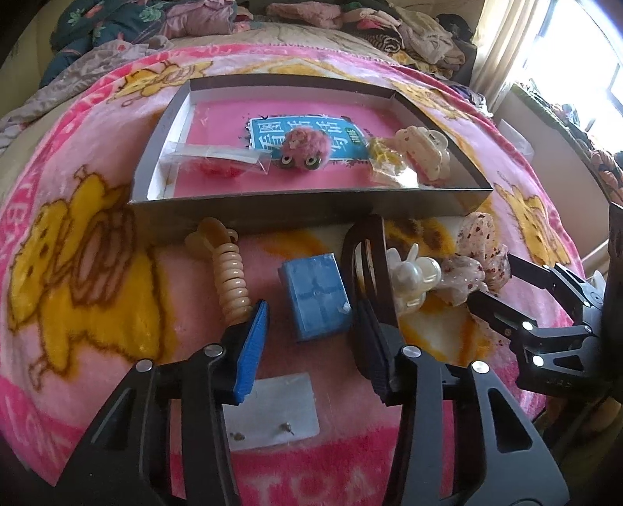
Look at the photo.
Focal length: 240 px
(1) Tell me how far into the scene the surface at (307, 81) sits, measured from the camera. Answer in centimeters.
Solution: 26.7 centimeters
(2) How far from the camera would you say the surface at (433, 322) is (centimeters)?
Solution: 15.2 centimeters
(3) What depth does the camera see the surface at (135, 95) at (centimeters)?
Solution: 25.6 centimeters
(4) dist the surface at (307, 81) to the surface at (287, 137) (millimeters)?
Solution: 162 millimeters
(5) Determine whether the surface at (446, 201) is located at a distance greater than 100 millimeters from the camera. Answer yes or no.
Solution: Yes
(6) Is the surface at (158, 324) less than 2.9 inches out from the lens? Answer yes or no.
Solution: No
